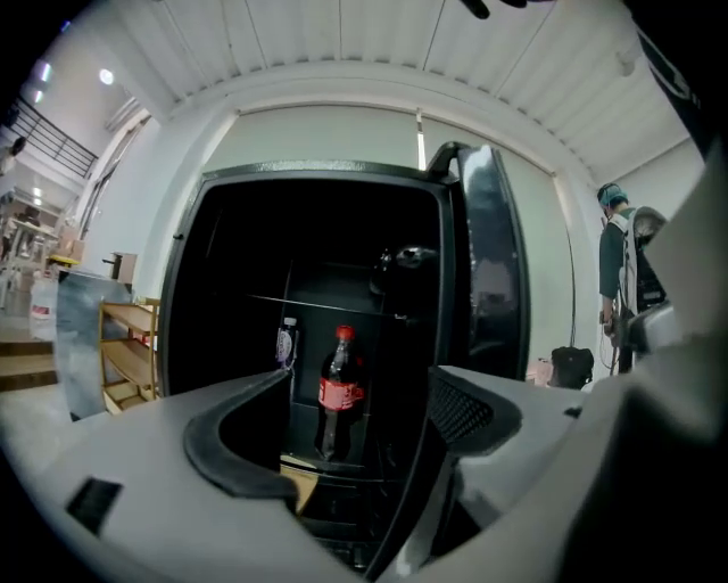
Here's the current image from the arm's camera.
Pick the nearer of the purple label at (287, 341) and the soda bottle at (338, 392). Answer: the soda bottle
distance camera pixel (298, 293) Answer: around 46.5 centimeters
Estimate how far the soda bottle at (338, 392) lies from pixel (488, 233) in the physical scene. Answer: around 28.2 centimeters
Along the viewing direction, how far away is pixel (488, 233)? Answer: around 11.9 centimeters
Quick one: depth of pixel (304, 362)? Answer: around 43.7 centimeters
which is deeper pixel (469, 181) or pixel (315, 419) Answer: pixel (315, 419)
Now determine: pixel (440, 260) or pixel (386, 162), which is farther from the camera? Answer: pixel (386, 162)
